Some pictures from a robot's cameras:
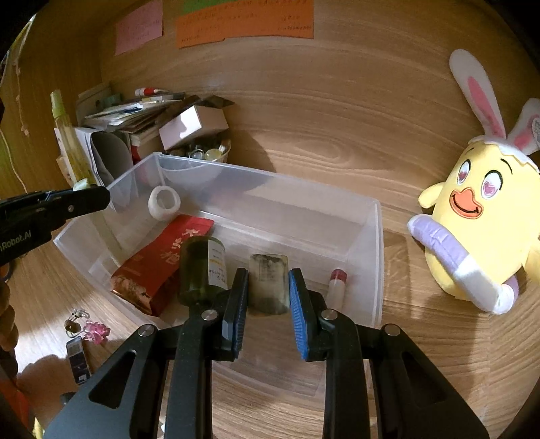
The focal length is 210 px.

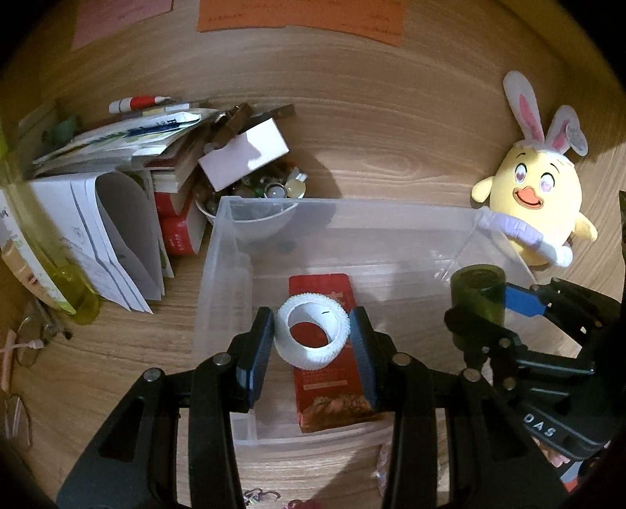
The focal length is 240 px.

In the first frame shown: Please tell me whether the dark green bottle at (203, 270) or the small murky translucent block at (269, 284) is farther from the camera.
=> The dark green bottle.
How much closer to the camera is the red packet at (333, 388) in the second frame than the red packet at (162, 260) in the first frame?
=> 5.5 centimetres.
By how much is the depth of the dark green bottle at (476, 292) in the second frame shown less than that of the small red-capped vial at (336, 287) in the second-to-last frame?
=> 5.0 centimetres.
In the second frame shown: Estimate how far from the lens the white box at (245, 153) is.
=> Approximately 18.0 centimetres.
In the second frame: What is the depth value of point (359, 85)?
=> Approximately 20.8 centimetres.
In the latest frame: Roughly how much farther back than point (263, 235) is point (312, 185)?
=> Approximately 9.8 centimetres.
